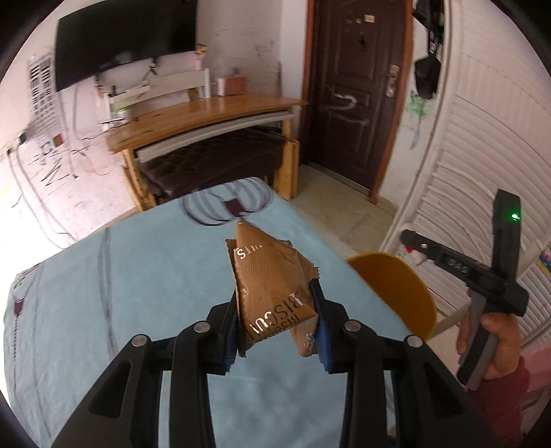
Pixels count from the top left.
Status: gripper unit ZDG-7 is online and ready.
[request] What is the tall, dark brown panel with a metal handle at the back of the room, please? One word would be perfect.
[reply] Door
[request] Are the camera and the dark door at (358, 86) separated by more than 200 centimeters?
[reply] No
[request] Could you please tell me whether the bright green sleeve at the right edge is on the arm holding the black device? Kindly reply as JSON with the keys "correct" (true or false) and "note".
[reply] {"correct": false, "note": "The sleeve on the arm holding the black device is red, not bright green."}
[request] How far back from the lens is the light blue cloth at (121, 293) in centimeters? A rough figure will do. Reply in plain English.
[reply] The light blue cloth at (121, 293) is at a depth of 19 centimeters.
[request] Could you estimate how far the crumpled brown biscuit wrapper at (272, 283) is from the camera in centimeters? A rough figure will do. Reply in plain English.
[reply] The crumpled brown biscuit wrapper at (272, 283) sits 9 centimeters from the camera.
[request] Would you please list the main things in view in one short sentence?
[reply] In view are a gripper with a crumpled wrapper, a blue-topped table, a wooden desk, a screen, a door, a round orange-yellow object and a hand holding a black device.
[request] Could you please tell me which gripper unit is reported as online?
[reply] Unit ZDG-7
[request] does the wooden desk at (207, 117) sit further than 40 centimeters away from the lens
[reply] Yes
